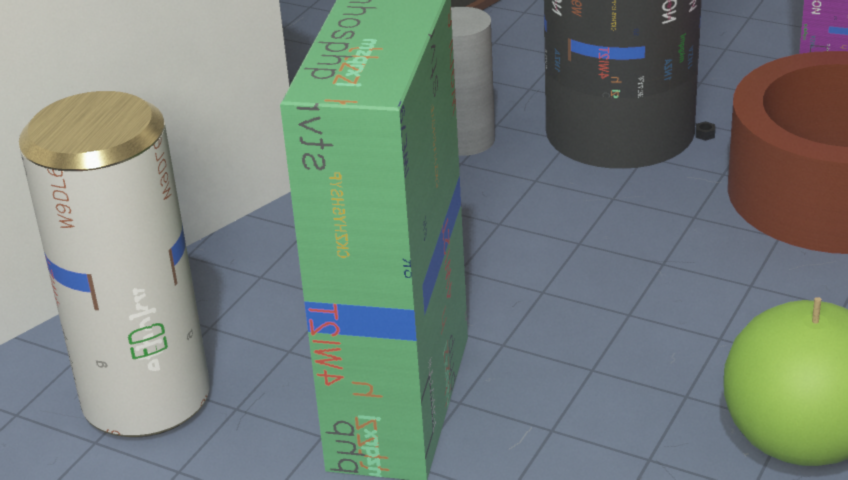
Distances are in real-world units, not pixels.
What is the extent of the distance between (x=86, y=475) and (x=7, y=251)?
0.11 meters

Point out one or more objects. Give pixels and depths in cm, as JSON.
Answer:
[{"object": "can", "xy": [117, 260], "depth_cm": 57.9}]

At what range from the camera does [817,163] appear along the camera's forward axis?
0.69m

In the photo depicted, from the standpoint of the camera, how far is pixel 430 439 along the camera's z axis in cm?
60.3

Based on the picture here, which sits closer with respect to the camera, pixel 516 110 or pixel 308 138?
pixel 308 138

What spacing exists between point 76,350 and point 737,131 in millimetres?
314

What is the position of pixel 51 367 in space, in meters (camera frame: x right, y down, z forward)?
(-0.159, 0.054, 0.673)

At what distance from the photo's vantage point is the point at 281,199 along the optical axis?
0.77 m

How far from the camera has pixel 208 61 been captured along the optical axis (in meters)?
0.71

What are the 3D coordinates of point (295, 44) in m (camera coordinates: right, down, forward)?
(-0.074, -0.112, 0.905)

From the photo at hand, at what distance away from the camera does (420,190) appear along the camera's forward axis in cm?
55.1

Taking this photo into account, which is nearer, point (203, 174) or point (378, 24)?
point (378, 24)

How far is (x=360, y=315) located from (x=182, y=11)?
0.644ft

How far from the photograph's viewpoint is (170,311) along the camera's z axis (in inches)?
23.77

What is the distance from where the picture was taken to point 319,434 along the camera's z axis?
2.062 ft

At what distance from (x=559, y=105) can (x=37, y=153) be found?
30.0 centimetres

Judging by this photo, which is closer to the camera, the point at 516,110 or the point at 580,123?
the point at 580,123

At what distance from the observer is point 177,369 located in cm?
61.9
